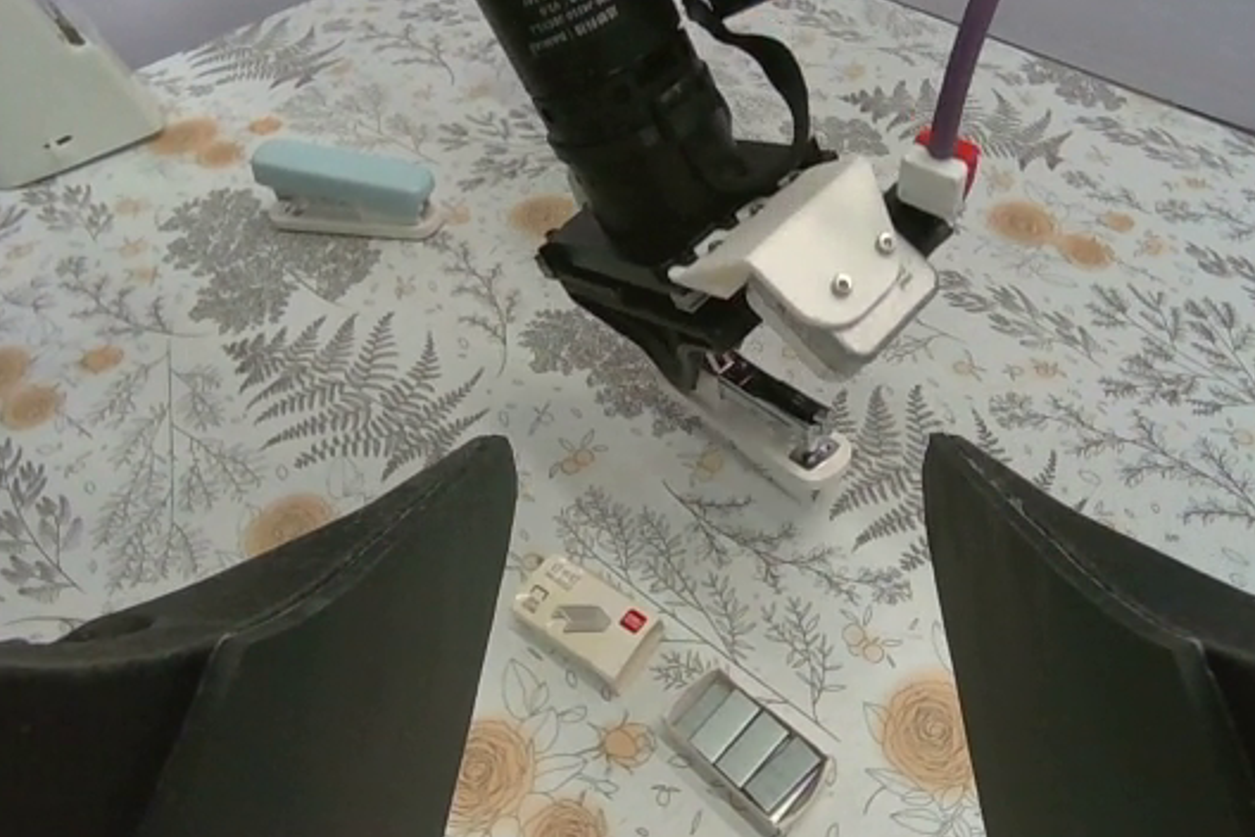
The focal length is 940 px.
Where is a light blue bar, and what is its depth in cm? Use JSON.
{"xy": [300, 170], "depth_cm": 52.8}
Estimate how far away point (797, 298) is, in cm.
25.5
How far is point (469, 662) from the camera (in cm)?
12.4
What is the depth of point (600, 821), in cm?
33.0
